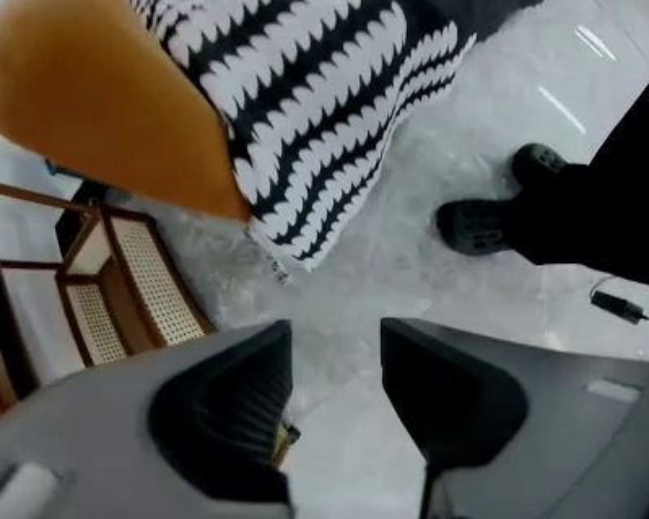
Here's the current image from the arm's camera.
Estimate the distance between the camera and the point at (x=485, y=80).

around 49.7 cm

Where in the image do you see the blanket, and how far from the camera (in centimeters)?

(x=340, y=34), 17.7 cm

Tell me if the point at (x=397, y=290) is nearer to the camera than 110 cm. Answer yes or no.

yes

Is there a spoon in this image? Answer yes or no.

no

